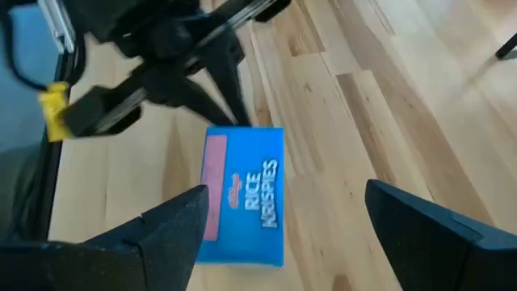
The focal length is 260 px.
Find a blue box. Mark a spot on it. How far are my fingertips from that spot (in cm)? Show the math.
Where the fingertips would meet: pixel (288, 190), depth ≈ 10.9 cm
Blue box: pixel (243, 158), depth ≈ 14.9 cm
Ahead = object depth - fingertip depth = 14.9 - 10.9 = 4.0 cm
Right of the fingertips ≈ -2.2 cm
Down from the fingertips ≈ -1.1 cm
Straight-line distance = √(ahead² + right² + down²) = √(4.0² + (-2.2)² + (-1.1)²) = 4.7 cm
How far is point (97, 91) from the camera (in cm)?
17.1
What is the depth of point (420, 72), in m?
0.313
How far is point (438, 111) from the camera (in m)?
0.289
